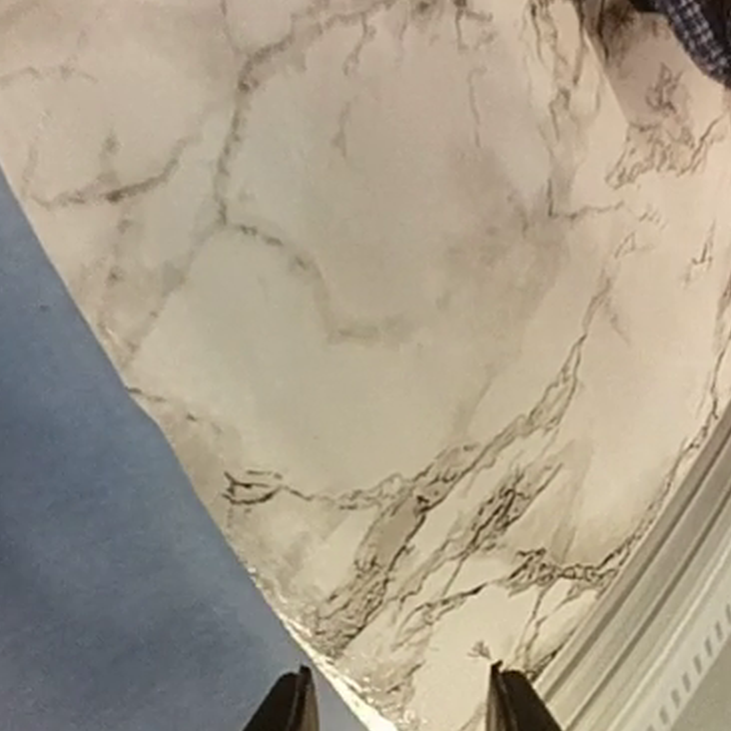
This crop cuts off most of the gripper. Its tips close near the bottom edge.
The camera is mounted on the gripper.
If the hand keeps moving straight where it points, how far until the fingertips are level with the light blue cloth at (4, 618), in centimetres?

1.4 centimetres

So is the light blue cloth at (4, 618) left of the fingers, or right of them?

left

